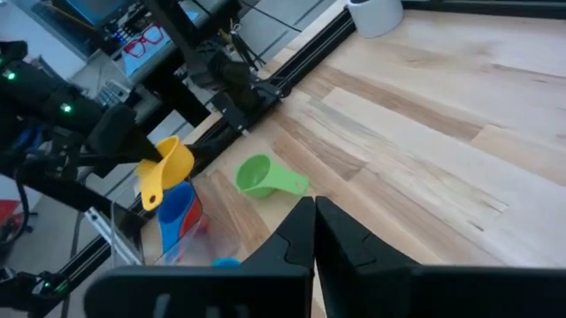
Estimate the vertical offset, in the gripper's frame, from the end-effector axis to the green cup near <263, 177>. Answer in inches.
The up/down offset of the green cup near <263, 177> from the tool axis, in the tool frame, is 5.4 inches down.
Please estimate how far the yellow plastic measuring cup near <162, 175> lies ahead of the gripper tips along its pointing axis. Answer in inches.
To be level with the yellow plastic measuring cup near <162, 175>, the gripper must still advance 10.3 inches.
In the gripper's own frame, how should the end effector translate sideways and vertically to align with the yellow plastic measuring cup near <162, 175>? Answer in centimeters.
The alignment correction needed for the yellow plastic measuring cup near <162, 175> in the gripper's frame is 18.3 centimeters to the left and 10.0 centimeters down.
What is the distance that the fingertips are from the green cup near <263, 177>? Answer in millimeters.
The Euclidean distance from the gripper fingertips to the green cup near <263, 177> is 372 millimeters.
